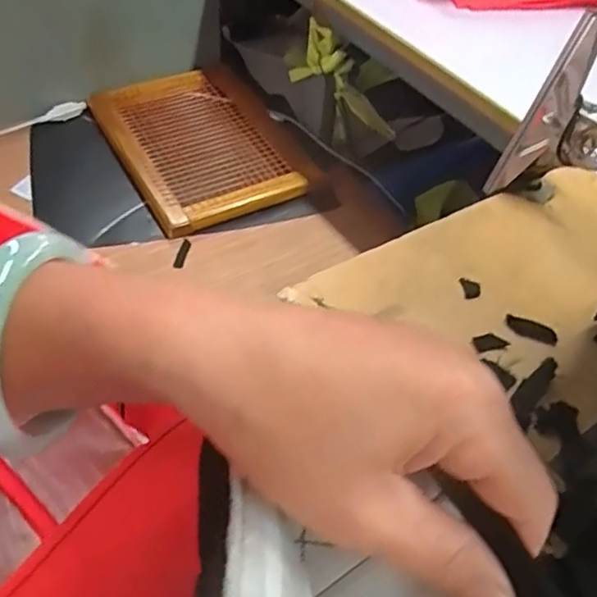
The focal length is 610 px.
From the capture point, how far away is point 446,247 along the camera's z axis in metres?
0.461

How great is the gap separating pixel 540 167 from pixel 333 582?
403mm

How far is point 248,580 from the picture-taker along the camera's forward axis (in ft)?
0.545

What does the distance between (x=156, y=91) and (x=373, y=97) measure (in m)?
0.424

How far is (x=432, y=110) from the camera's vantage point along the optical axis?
1142 mm

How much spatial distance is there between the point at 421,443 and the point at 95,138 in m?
0.881

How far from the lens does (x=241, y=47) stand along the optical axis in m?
1.212

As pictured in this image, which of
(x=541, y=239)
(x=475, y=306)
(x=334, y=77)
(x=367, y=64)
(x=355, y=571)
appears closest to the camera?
(x=355, y=571)

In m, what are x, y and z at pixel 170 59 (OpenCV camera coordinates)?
(-0.212, -0.395, 1.015)

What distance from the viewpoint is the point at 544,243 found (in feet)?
1.571

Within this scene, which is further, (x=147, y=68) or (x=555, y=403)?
(x=147, y=68)

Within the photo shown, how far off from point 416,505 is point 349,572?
0.040 metres

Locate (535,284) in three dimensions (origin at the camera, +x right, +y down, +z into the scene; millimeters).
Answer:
(174, -10, 450)

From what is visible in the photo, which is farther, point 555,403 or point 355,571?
point 555,403

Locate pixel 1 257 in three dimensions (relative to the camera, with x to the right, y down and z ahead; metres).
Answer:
(-0.092, -0.013, 0.190)

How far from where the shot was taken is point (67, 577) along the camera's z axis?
216mm

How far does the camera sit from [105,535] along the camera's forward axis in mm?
215

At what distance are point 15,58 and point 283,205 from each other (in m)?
0.479

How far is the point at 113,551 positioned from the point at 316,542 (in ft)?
0.241

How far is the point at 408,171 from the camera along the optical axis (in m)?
0.970

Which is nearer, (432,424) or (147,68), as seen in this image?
(432,424)

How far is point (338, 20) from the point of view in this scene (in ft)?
2.649

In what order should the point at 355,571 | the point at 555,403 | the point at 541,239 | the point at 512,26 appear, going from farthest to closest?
the point at 512,26 > the point at 541,239 > the point at 555,403 > the point at 355,571
